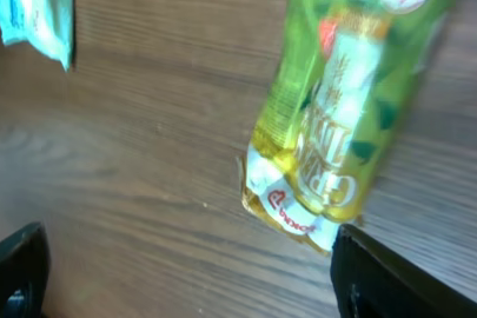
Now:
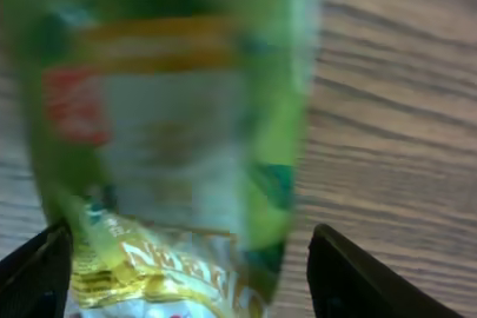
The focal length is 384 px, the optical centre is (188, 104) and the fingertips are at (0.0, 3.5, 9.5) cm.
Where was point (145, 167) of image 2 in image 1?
[331, 78]
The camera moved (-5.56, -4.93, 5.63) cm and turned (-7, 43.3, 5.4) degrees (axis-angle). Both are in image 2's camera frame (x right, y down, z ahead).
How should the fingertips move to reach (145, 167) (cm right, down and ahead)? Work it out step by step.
Same point in image 1: (331, 78)
Lens distortion: small
Without the rotation = (331, 78) rotated by (7, -43.3, -5.4) degrees = (20, 28)
Disparity in y = 28 - 167 = -139 px
Pixels from centre = 28 - 104 = -76 px
Depth = (focal length × move down - pixels from centre × move ahead) / disparity = (384 × (-4.93) - (-76) × 5.63) / (-139) = (-1893.12 - (-427.88)) / (-139) = -1465.24 / (-139) = 10.5 cm
Right of the camera = (x - centre x) × depth / focal length = (145 - 188) × 10.5 / 384 = -1.2 cm
Down from the camera = (y - centre y) × depth / focal length = (167 - 104) × 10.5 / 384 = 1.7 cm
Offset = (right, down, depth) - fingertips = (-1.2, 1.7, 10.5) - (0.0, 3.5, 9.5) = (-1.2, -1.8, 1.0) cm
Is that point where the fingertips would close? no
